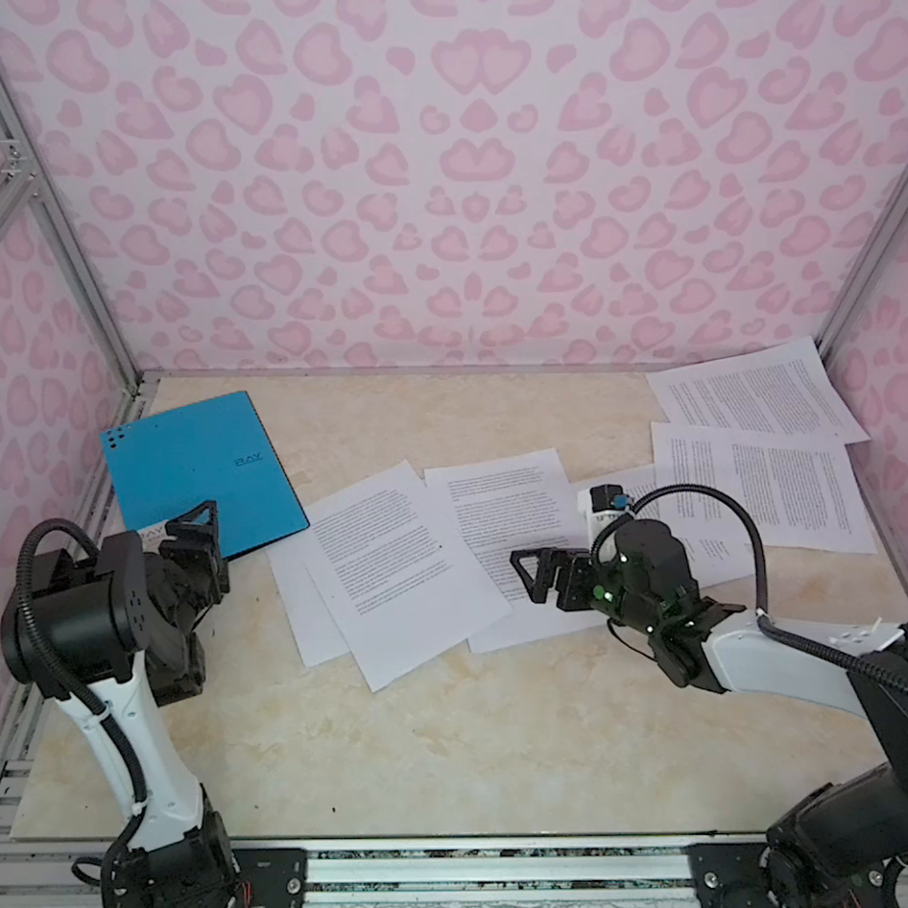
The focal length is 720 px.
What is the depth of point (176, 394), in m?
1.212
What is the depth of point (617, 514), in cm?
81.2
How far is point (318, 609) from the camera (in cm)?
95.9
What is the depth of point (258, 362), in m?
1.260
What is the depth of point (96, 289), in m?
1.117
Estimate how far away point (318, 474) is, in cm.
110.2
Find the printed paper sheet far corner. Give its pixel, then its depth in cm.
(707, 393), 120.6 cm
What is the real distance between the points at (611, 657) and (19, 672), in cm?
66.3
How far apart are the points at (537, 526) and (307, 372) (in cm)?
49.9
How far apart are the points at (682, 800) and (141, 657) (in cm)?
61.3
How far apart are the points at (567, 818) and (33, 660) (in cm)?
57.9
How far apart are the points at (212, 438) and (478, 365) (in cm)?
46.7
